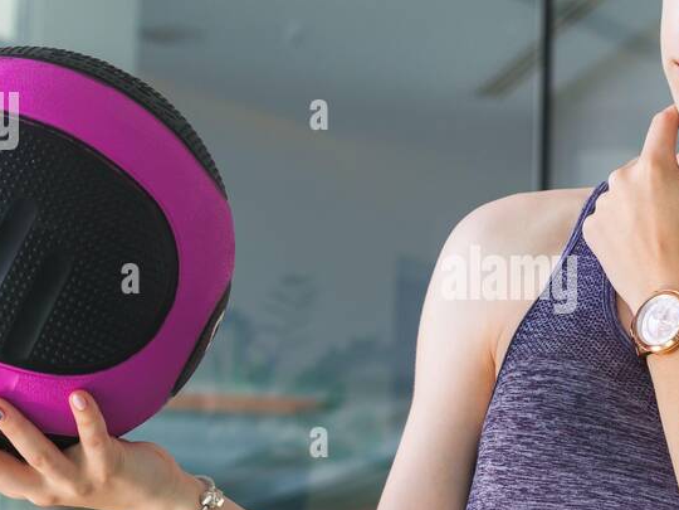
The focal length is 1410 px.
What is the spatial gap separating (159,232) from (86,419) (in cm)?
14

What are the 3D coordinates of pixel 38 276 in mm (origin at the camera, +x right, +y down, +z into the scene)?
(-192, 15, 943)

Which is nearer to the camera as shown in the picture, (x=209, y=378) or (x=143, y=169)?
(x=143, y=169)

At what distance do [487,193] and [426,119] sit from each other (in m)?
0.25

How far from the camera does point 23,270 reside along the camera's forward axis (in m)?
0.94

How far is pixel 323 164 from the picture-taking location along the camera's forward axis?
3.71 m

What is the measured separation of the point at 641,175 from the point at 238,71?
9.35 feet

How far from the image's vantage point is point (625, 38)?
3680mm

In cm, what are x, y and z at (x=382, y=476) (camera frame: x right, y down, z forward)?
(11, 55, 348)

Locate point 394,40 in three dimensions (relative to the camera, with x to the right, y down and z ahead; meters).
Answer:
(0.15, -0.56, 3.77)

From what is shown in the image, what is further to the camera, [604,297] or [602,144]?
[602,144]

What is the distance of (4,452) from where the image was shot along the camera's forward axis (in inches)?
37.3

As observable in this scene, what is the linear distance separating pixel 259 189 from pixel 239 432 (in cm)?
62

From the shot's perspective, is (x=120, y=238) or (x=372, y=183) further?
(x=372, y=183)

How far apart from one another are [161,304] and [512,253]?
295mm

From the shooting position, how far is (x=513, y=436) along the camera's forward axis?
995 millimetres

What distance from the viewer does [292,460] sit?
140 inches

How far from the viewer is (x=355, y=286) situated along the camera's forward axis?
3.62 metres

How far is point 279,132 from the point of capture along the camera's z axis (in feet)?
12.3

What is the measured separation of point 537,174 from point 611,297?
264cm

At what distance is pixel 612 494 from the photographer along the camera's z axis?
3.16 ft
